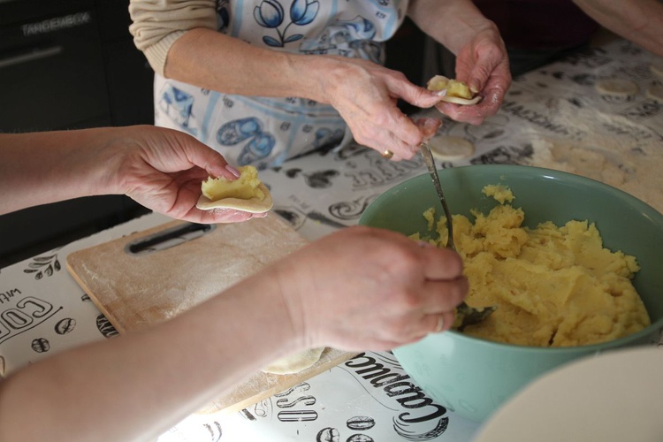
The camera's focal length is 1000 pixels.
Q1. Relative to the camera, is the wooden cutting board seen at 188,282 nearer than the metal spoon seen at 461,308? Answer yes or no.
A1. No.

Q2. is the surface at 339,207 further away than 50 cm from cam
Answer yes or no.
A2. Yes.

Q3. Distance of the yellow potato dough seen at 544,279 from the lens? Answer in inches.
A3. 34.6

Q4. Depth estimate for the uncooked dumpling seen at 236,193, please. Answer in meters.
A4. 0.967

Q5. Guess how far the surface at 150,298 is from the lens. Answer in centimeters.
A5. 95.5

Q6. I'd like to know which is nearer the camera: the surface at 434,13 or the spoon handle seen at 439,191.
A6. spoon handle seen at 439,191

